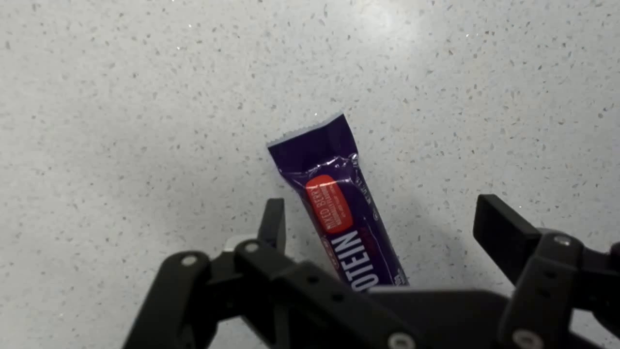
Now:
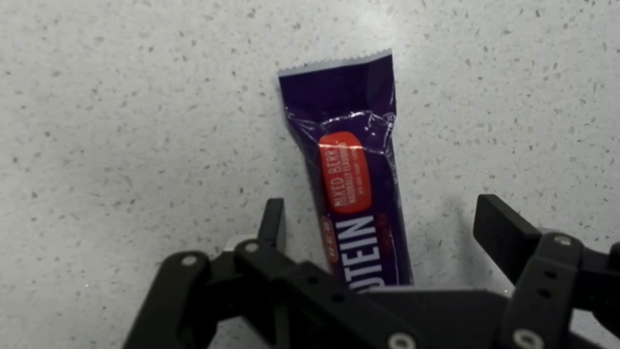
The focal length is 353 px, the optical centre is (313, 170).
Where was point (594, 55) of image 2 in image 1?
[505, 71]
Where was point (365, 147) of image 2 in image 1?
[338, 182]
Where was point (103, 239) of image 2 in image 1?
hidden
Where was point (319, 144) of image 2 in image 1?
[306, 188]
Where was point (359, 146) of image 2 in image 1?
[334, 182]
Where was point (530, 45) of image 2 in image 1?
[451, 76]
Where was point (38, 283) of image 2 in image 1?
hidden
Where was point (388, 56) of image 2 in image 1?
[341, 115]
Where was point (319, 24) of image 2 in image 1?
[289, 101]
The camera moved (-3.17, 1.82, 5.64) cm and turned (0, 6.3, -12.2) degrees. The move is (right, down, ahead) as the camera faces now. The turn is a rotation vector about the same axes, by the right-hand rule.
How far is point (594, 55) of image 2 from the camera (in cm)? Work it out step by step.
Match in image 1: (505, 71)
Lens distortion: small
Without the rotation = (505, 71) rotated by (0, -6.3, 12.2) degrees = (473, 113)
Shift in x = 473 − 594 = -121 px
Pixels from centre = 473 − 313 = 160 px
Depth = (focal length × move right − pixels from centre × move ahead) / shift = (353 × (-3.17) − 160 × 5.64) / (-121) = (-1119.01 − 902.4) / (-121) = -2021.41 / (-121) = 16.7 cm
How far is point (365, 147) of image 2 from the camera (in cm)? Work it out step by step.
Match in image 1: (338, 182)
Lens distortion: small
Without the rotation = (338, 182) rotated by (0, -6.3, 12.2) degrees = (296, 183)
Shift in x = 296 − 365 = -69 px
Pixels from centre = 296 − 313 = -17 px
Depth = (focal length × move right − pixels from centre × move ahead) / shift = (353 × (-3.17) − (-17) × 5.64) / (-69) = (-1119.01 − (-95.88)) / (-69) = -1023.13 / (-69) = 14.8 cm
